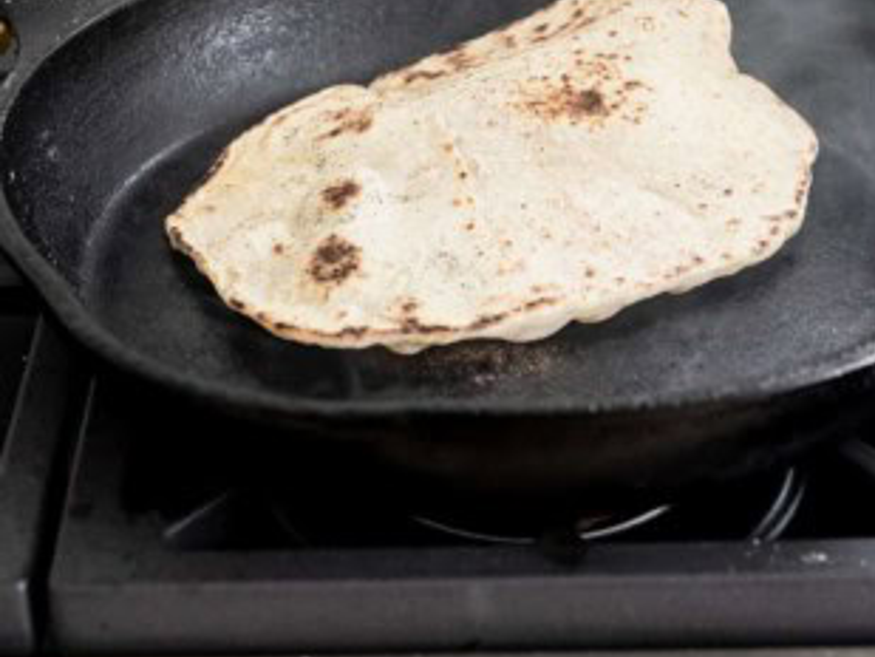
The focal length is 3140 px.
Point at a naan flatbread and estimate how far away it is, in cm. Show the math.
Pixel: (508, 179)
Opposite edges: (185, 253), (797, 117)
Apparent span = √((797 - 185)² + (253 - 117)²) = 627 px
Actual span ≈ 21.3 cm
Depth = focal length × actual span / apparent span = 3140 × 21.3 / 627 = 106.7 cm
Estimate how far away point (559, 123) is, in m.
1.09
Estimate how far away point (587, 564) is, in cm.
95.1
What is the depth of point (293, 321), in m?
1.01
